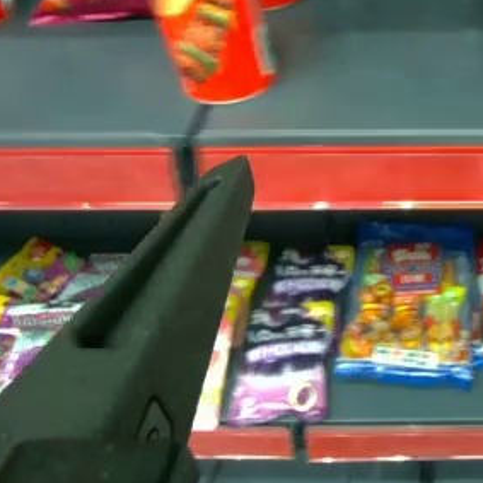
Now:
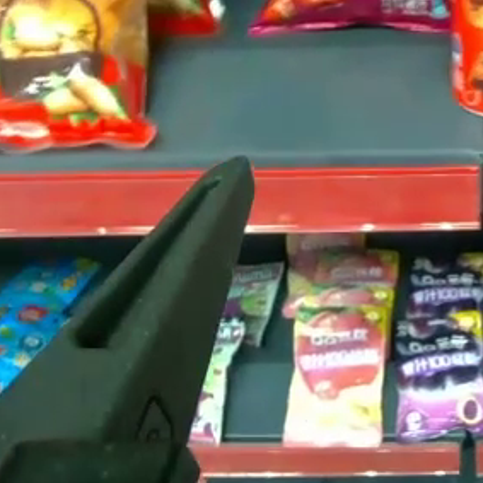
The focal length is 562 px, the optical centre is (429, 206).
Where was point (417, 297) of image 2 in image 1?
[277, 287]
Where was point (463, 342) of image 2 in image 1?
[311, 330]
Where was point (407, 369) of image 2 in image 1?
[251, 355]
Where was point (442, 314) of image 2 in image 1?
[297, 304]
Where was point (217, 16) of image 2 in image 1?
[6, 5]
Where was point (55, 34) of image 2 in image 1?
out of view
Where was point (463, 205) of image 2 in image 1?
[161, 187]
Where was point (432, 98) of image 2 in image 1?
[164, 85]
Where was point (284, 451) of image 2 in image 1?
hidden
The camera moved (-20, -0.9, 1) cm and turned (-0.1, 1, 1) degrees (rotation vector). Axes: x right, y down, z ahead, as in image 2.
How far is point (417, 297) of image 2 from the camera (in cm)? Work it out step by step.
Match in image 1: (277, 287)
Lens distortion: small
With the camera's turn undone = (277, 287) rotated by (0.1, -1, -1) degrees = (268, 289)
Parallax in x = 268 - 417 = -149 px
Pixels from centre = 268 - 429 = -161 px
Depth = (focal length · move right - pixels from centre · move ahead) / parallax = (562 · (-20) - (-161) · 1) / (-149) = (-11240 - (-161)) / (-149) = -11079 / (-149) = 74.4 cm
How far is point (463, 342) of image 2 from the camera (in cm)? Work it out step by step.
Match in image 1: (311, 330)
Lens distortion: small
With the camera's turn undone = (311, 330) rotated by (0.1, -1, -1) degrees = (303, 332)
Parallax in x = 303 - 463 = -160 px
Pixels from centre = 303 - 429 = -126 px
Depth = (focal length · move right - pixels from centre · move ahead) / parallax = (562 · (-20) - (-126) · 1) / (-160) = (-11240 - (-126)) / (-160) = -11114 / (-160) = 69.5 cm
